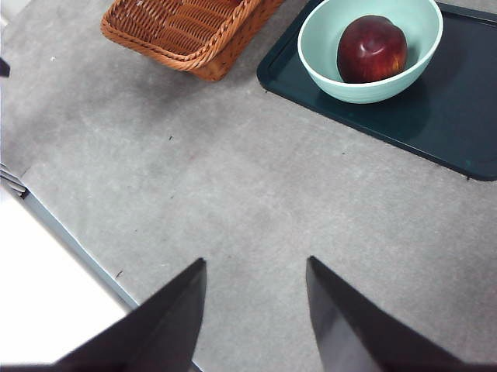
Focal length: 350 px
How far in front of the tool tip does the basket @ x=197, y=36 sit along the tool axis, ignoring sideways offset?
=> 15 inches
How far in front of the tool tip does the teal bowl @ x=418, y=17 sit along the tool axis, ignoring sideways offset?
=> 10 inches
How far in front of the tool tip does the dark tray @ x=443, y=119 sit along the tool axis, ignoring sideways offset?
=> 8 inches
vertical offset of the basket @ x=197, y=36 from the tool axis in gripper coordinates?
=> 3 inches up
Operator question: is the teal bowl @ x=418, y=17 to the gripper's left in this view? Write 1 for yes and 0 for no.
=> 0
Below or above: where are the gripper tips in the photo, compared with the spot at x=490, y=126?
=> Below
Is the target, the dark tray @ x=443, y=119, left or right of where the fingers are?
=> Right
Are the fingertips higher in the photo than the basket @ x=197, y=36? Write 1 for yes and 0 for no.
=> 0
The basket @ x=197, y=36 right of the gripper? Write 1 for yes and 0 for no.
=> 0
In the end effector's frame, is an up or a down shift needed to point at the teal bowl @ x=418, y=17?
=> Up
